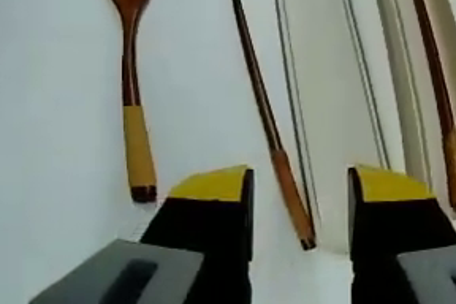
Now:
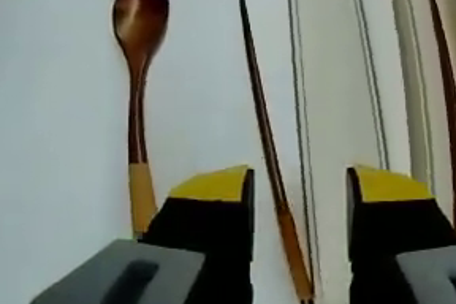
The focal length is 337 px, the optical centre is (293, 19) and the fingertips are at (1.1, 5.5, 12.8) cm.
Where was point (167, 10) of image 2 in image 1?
out of view
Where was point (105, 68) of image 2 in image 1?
[97, 31]
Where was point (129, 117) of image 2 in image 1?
[122, 67]
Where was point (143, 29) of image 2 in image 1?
out of view
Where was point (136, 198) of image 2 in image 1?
[131, 142]
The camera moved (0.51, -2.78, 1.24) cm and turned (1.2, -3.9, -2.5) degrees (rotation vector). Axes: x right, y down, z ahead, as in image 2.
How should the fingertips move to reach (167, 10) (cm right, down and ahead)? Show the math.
Same point in image 1: out of view, so can't triangulate
Estimated depth ≈ 21.2 cm
Right of the camera ≈ -8.4 cm
Down from the camera ≈ -0.6 cm
Offset = (right, down, depth) - fingertips = (-8.4, -0.6, 21.2) - (1.1, 5.5, 12.8) = (-9.5, -6.1, 8.4) cm
Is that point where the fingertips would close? no
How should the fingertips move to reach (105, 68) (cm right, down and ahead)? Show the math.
Same point in image 1: (97, 31)
Lens distortion: too large to triangulate
Estimated depth ≈ 19.1 cm
Right of the camera ≈ -12.2 cm
Down from the camera ≈ 3.2 cm
Offset = (right, down, depth) - fingertips = (-12.2, 3.2, 19.1) - (1.1, 5.5, 12.8) = (-13.3, -2.3, 6.3) cm
Is that point where the fingertips would close? no
